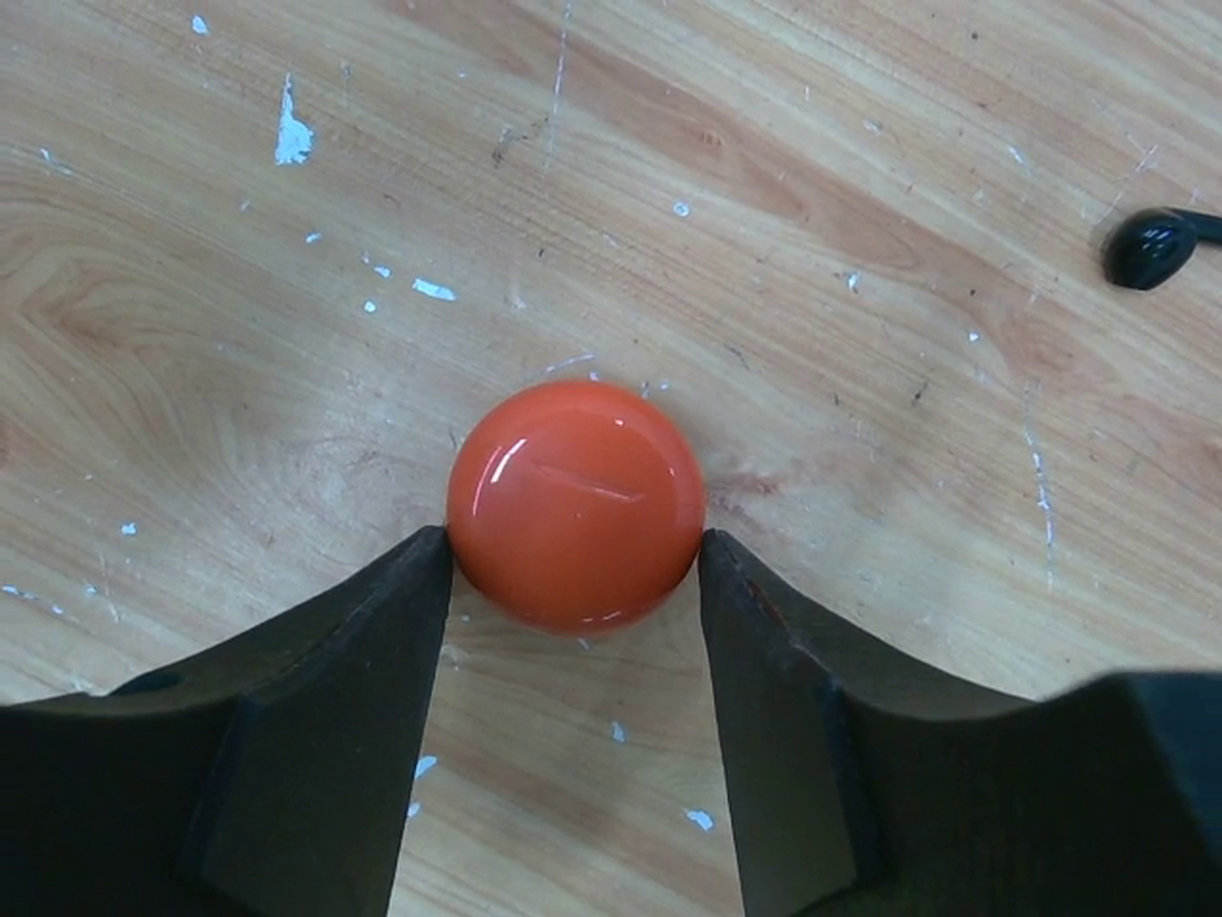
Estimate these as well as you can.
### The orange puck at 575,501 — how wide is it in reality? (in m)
Around 0.048 m, I'd say.

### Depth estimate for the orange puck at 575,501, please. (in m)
The depth is 0.135 m.

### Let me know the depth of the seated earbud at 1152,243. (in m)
Close to 0.153 m.

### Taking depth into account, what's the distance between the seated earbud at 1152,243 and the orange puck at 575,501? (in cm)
They're about 13.1 cm apart.

